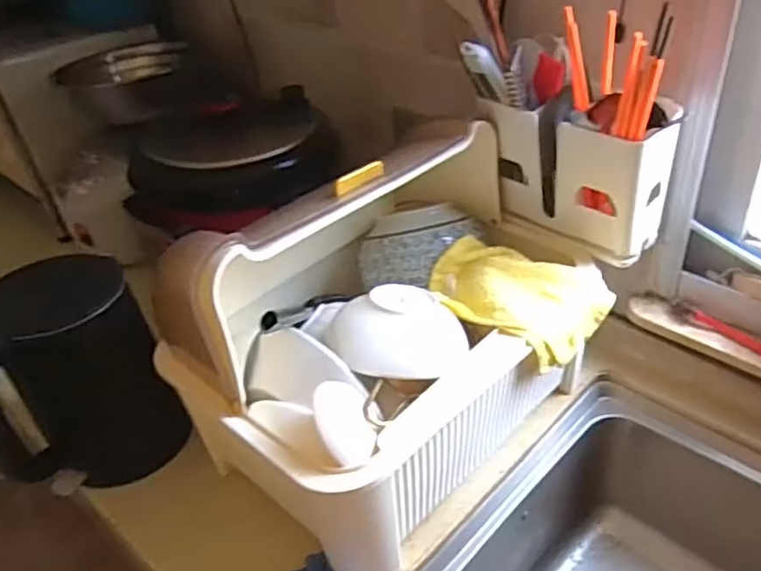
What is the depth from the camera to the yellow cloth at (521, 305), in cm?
71.7
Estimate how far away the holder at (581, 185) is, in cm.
73.7
